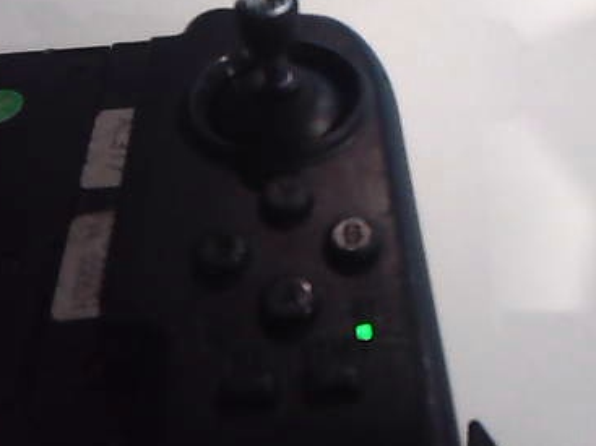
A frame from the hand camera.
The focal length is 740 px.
Prompt: Which object has less sideways clearance from the picture's right border, the joystick at pixel x=267, y=21 or the remote control at pixel x=172, y=291?
Response: the joystick

Prompt: Using pixel coordinates with the origin at the top-left corner, does the remote control at pixel x=172, y=291 have a larger x value than the joystick at pixel x=267, y=21?
Response: no

